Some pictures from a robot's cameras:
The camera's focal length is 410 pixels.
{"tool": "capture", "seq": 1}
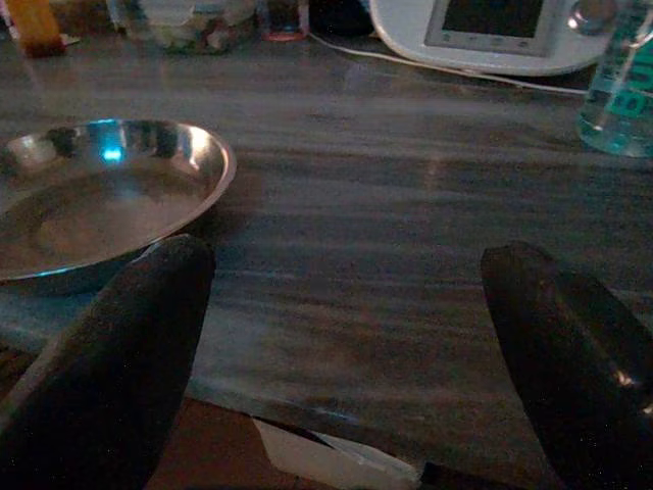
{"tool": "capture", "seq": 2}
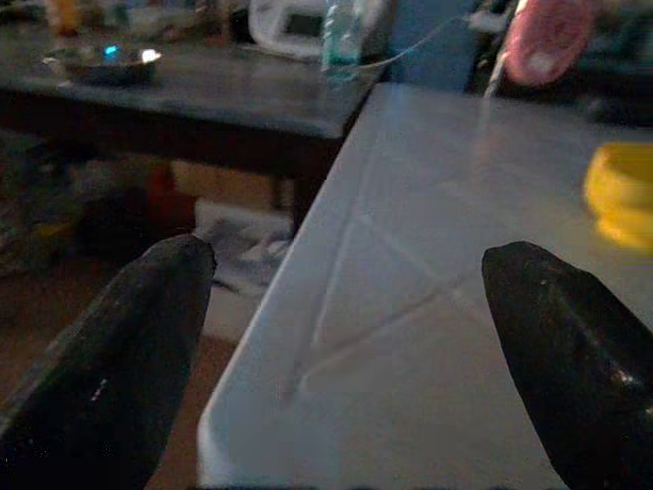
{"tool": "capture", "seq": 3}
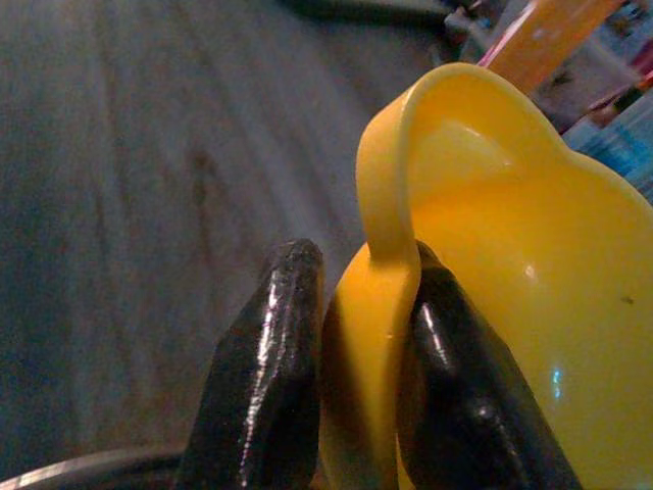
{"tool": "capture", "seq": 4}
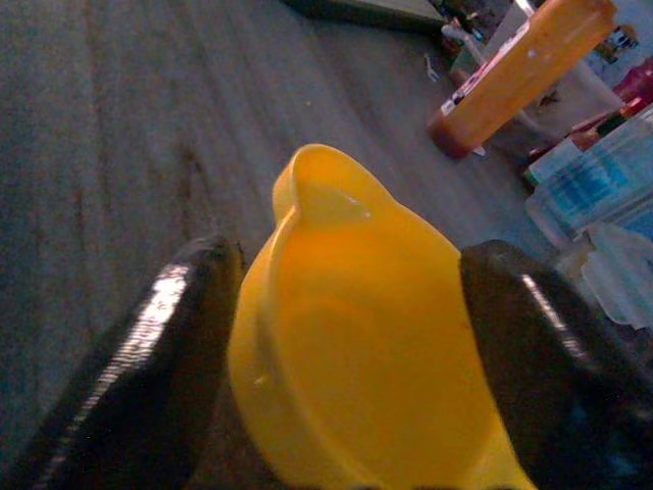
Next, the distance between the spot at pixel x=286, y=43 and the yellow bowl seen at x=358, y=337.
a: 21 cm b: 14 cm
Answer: a
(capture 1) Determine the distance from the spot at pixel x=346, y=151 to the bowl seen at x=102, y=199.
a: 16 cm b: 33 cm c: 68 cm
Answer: a
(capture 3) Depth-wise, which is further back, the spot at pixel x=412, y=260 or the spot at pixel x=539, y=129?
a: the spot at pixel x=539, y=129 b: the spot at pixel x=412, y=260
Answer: a
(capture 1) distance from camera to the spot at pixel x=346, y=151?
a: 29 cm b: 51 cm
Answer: a
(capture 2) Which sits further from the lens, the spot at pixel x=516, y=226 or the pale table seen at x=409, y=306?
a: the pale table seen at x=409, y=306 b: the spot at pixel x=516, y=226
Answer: b
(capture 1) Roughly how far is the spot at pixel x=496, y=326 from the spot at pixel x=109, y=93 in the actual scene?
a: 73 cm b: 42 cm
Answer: b
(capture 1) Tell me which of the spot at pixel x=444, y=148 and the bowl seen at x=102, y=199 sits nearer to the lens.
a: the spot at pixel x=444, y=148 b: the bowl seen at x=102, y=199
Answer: b
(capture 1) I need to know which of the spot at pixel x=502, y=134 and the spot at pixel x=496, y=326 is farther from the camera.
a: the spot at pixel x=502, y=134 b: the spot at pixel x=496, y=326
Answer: a
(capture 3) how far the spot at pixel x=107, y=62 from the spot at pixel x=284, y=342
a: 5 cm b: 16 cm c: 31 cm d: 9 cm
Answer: b
